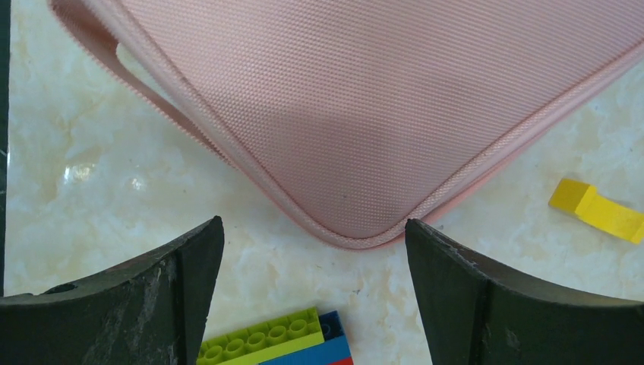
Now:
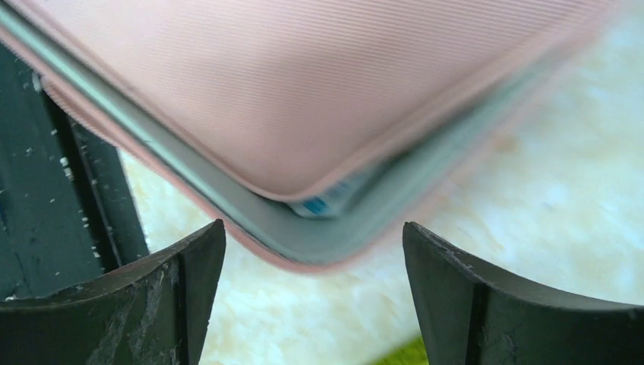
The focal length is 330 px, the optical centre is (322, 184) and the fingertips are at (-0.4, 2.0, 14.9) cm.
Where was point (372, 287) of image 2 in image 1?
[263, 254]
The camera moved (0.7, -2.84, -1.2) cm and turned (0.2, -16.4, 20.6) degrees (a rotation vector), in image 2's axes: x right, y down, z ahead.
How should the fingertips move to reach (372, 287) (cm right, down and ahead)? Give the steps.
Same point in image 1: (263, 254)
Lens distortion: small
Corrected for the turn = (263, 254) rotated by (-0.2, 16.4, -20.6) degrees = (385, 255)
Disparity in y = 255 − 287 = -32 px
Pixels from centre = 255 − 184 = 71 px
Depth = (focal length × move down − pixels from centre × move ahead) / disparity = (330 × (-2.84) − 71 × (-1.2)) / (-32) = (-937.2 − (-85.2)) / (-32) = -852 / (-32) = 26.6 cm
Right of the camera = (x − centre x) × depth / focal length = (372 − 322) × 26.6 / 330 = 4.0 cm
Down from the camera = (y − centre y) × depth / focal length = (287 − 184) × 26.6 / 330 = 8.3 cm
From the fingertips = (right, down, depth) − fingertips = (4.0, 8.3, 26.6) − (-0.4, 2.0, 14.9) = (4.4, 6.3, 11.7) cm
Is that point where the fingertips would close? no
